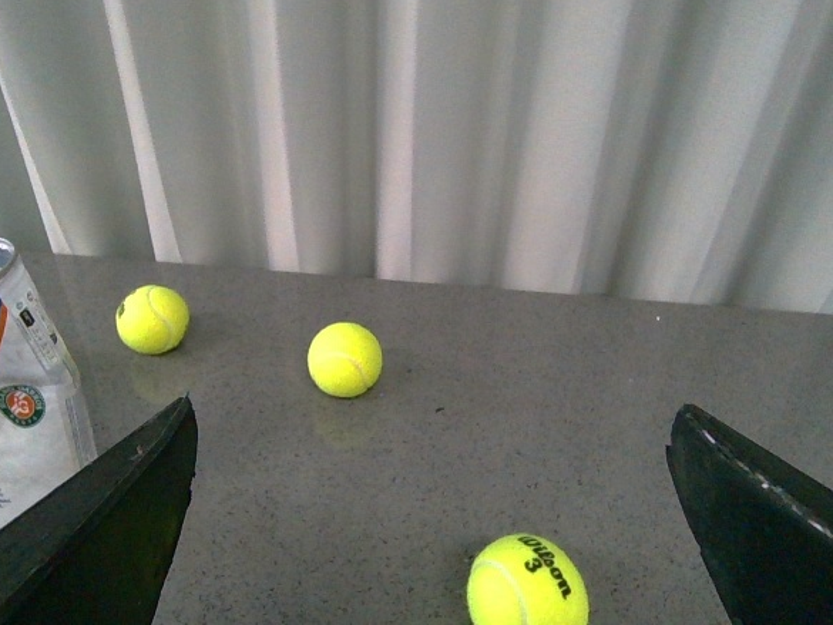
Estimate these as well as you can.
tip-to-can offset: left by 198 mm, down by 133 mm, forward by 136 mm
